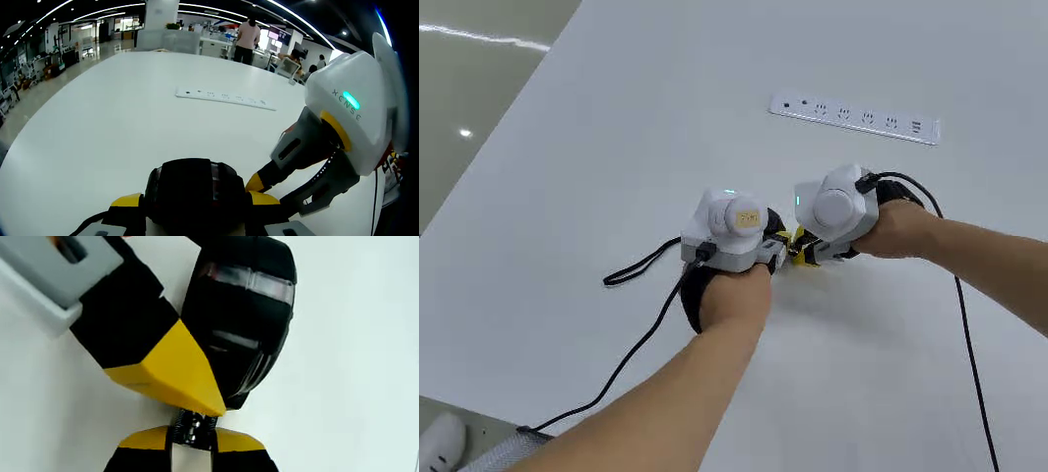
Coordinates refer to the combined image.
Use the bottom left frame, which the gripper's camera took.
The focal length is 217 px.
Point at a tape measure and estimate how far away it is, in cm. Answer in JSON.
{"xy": [244, 313], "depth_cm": 7.4}
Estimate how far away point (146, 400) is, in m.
0.132
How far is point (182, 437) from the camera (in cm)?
10.5
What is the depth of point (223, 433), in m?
0.094
